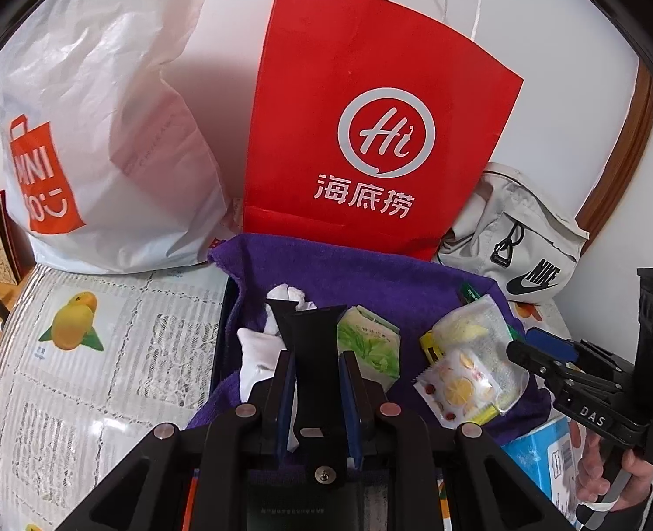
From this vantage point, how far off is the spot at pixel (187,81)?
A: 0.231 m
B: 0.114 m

A

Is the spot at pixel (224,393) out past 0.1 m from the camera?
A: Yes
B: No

A

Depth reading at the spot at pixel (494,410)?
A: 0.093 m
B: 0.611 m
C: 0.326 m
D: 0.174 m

D

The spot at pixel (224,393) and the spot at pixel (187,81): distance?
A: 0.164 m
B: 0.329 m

B

